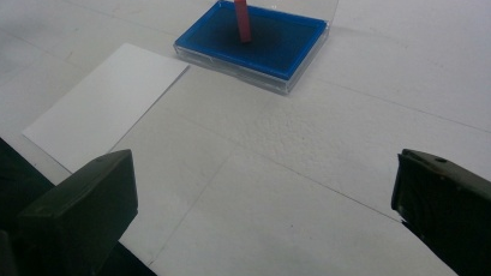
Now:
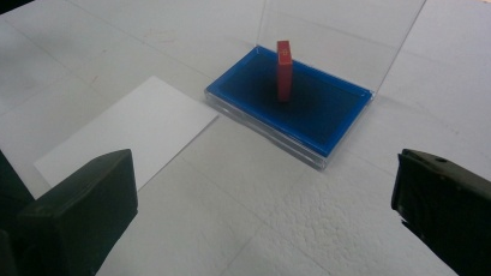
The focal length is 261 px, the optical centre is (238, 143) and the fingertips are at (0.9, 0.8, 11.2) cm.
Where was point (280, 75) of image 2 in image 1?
[239, 19]
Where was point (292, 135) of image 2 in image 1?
[256, 67]
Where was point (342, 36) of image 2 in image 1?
out of view
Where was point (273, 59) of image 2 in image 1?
[234, 9]
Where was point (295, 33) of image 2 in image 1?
out of view
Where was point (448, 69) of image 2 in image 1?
out of view
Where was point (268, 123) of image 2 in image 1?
[234, 61]
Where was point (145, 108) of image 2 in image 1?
[120, 71]
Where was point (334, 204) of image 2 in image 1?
[299, 120]
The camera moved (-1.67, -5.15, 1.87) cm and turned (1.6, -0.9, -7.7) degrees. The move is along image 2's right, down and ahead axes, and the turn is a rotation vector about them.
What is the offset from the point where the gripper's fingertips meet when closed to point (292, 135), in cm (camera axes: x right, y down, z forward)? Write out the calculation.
Match in image 1: (256, 67)
Lens distortion: small
Corrected for the turn = (256, 67) rotated by (-1.6, 0.9, 7.7) degrees = (269, 78)
Parallax in y = 78 - 135 = -57 px
Pixels from centre = 78 - 143 = -65 px
Depth = (focal length * move down - pixels from centre * move ahead) / parallax = (261 * (-5.15) - (-65) * 1.87) / (-57) = (-1344.15 - (-121.55)) / (-57) = -1222.6 / (-57) = 21.4 cm
Right of the camera = (x - centre x) * depth / focal length = (292 - 238) * 21.4 / 261 = 4.4 cm
Down from the camera = (y - centre y) * depth / focal length = (135 - 143) * 21.4 / 261 = -0.7 cm
Offset = (right, down, depth) - fingertips = (4.4, -0.7, 21.4) - (0.9, 0.8, 11.2) = (3.5, -1.5, 10.2) cm
If I closed now, would that point be between the fingertips? no
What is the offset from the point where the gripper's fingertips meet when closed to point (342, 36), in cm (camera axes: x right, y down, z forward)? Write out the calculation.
Match in image 1: out of view, so can't triangulate
Depth: about 28.5 cm
Right of the camera = (x - centre x) * depth / focal length = (342 - 238) * 28.5 / 261 = 11.4 cm
Down from the camera = (y - centre y) * depth / focal length = (36 - 143) * 28.5 / 261 = -11.7 cm
Offset = (right, down, depth) - fingertips = (11.4, -11.7, 28.5) - (0.9, 0.8, 11.2) = (10.5, -12.5, 17.3) cm
If I closed now, would that point be between the fingertips? no
